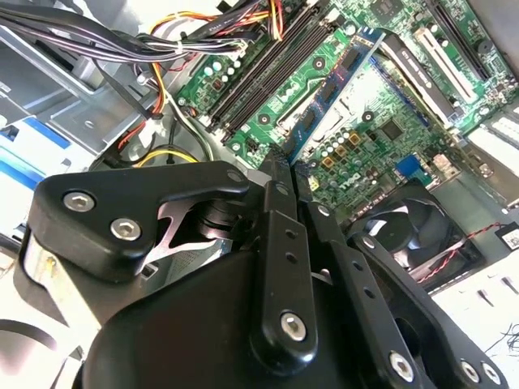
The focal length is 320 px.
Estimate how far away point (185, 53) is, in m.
0.245
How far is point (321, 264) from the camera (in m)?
0.098
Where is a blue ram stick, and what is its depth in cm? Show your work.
Location: (368, 38)
Edges: (286, 153), (374, 29)
Size in the image = sqrt((374 - 286)^2 + (153 - 29)^2) = 152 px
True size ≈ 7.3 cm
Depth = focal length * true size / size in the image = 320 * 7.3 / 152 = 15.4 cm
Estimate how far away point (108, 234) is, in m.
0.069
